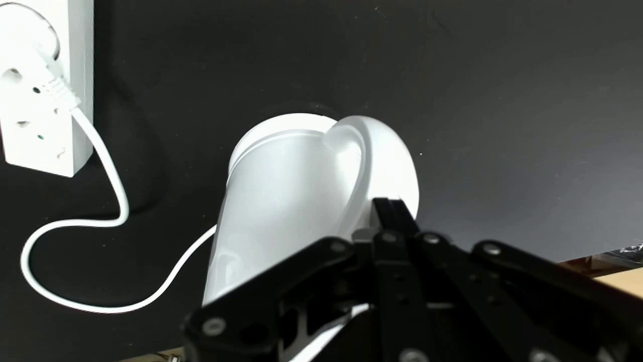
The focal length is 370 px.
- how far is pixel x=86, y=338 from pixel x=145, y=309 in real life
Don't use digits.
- Four inches.
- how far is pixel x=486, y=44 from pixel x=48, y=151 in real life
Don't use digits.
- Fourteen inches.
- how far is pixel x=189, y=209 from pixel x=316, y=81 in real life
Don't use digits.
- Eight inches.
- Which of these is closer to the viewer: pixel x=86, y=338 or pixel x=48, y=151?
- Pixel x=48, y=151.
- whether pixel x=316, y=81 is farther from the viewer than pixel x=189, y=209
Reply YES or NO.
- NO.
